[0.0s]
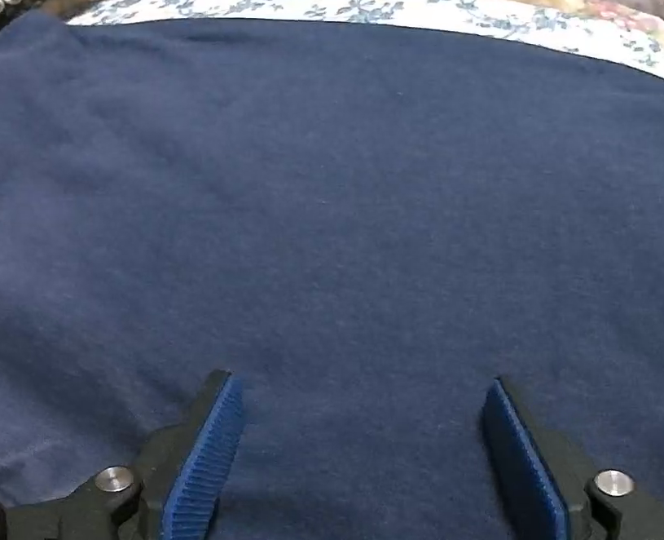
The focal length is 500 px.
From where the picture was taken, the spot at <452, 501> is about 9.6 centimeters away.
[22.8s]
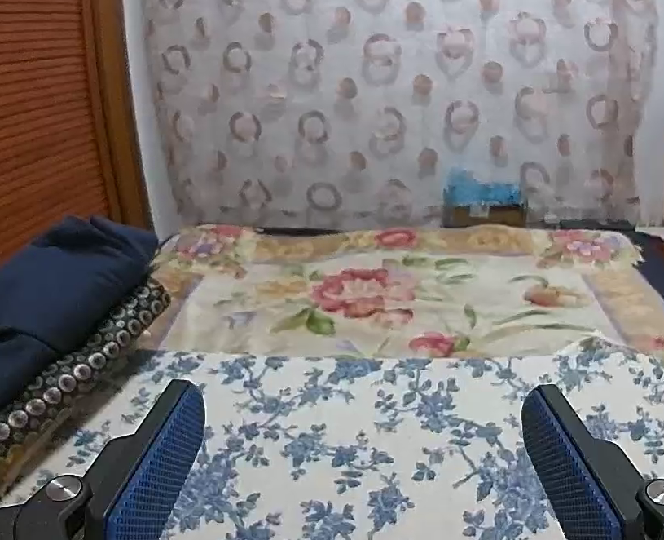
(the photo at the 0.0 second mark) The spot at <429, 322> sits 12.9 centimeters from the camera.
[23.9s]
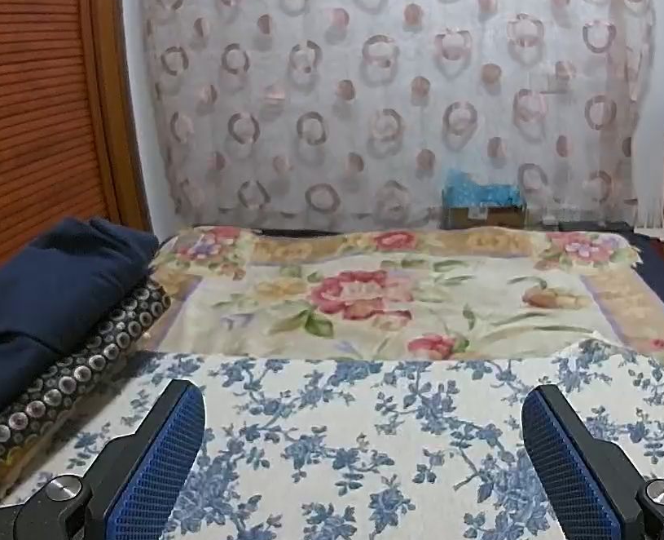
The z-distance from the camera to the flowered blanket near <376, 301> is 115.6 centimeters.
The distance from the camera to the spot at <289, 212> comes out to 222.9 centimeters.
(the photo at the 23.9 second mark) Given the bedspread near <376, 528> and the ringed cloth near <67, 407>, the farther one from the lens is the ringed cloth.
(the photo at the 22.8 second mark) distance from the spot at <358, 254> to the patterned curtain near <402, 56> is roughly 97.4 centimeters
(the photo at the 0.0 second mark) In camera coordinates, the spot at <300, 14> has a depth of 31.8 centimeters.
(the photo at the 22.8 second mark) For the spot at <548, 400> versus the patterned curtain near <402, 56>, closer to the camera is the spot at <548, 400>.
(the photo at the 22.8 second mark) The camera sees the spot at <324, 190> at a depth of 216.5 centimeters.
